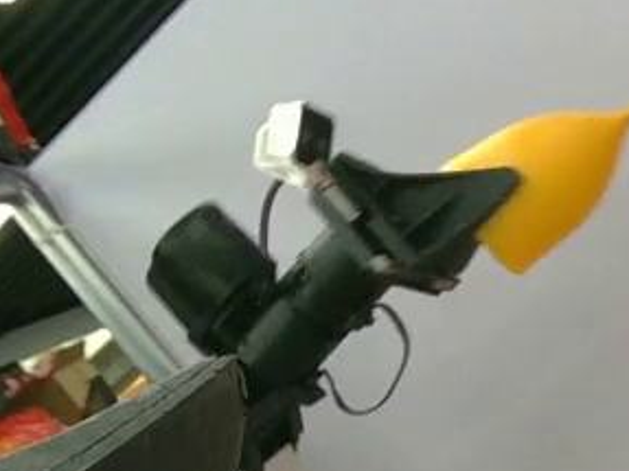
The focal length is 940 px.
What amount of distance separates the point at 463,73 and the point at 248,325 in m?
0.373

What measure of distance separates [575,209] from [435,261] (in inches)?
3.66

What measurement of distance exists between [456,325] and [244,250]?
0.359m

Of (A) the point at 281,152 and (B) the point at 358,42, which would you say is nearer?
(A) the point at 281,152

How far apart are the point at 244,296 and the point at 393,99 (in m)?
0.356

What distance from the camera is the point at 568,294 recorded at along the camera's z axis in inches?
34.16

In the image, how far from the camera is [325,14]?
919 mm

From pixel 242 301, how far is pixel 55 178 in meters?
0.509

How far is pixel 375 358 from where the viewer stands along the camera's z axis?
0.957 metres

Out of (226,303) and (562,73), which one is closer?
(226,303)

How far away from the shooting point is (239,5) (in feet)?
3.123

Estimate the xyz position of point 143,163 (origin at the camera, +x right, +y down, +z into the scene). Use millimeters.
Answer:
(-165, -73, 1022)

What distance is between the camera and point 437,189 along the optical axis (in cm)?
56.5

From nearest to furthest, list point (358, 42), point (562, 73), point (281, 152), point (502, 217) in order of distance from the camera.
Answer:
point (502, 217) → point (281, 152) → point (562, 73) → point (358, 42)

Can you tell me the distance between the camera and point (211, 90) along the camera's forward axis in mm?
979

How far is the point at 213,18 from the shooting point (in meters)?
0.965

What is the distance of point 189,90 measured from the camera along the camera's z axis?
98.8cm

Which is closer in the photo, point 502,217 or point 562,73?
point 502,217

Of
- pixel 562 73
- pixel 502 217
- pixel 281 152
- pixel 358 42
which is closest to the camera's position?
pixel 502 217

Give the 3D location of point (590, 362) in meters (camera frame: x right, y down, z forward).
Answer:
(0.263, 0.122, 0.869)

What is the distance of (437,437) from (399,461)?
0.161 feet

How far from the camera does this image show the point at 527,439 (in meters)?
0.907

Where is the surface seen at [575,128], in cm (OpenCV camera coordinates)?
(15.8, -6.6, 55.6)
